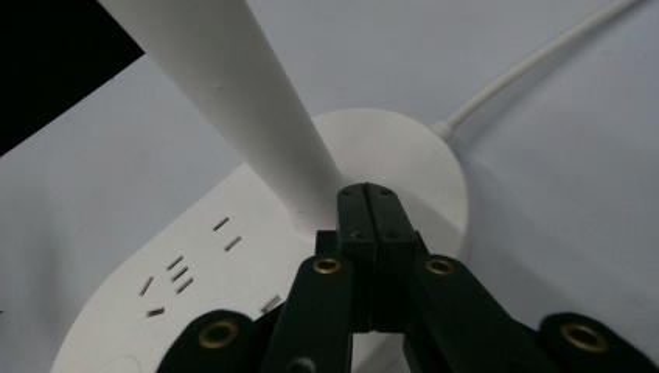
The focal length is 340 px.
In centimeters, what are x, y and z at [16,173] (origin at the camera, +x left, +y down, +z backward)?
(27.7, -1.1, -29.7)

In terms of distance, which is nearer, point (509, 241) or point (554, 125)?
point (509, 241)

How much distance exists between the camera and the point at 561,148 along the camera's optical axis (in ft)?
0.468

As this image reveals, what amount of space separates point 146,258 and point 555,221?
16.7 centimetres

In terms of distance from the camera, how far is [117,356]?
0.124 m

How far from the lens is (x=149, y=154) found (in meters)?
0.242

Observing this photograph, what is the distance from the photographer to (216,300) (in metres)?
0.123

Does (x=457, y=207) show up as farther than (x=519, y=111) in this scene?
No

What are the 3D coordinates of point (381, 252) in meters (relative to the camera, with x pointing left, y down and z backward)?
(-0.011, 0.014, -0.072)

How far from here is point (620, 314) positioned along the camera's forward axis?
107mm

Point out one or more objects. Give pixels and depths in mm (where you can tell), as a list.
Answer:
- white power cord (533, 61)
- post (296, 179): 99 mm

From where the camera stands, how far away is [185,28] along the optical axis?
0.060 m

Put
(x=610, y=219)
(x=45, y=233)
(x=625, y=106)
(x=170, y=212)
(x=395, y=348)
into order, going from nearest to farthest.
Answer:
(x=395, y=348) < (x=610, y=219) < (x=625, y=106) < (x=170, y=212) < (x=45, y=233)

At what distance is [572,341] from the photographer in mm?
52

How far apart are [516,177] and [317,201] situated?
0.097 m

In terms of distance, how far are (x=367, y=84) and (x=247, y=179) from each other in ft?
0.326

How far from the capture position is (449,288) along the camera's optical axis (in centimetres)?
6.1

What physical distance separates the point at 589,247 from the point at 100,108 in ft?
1.220
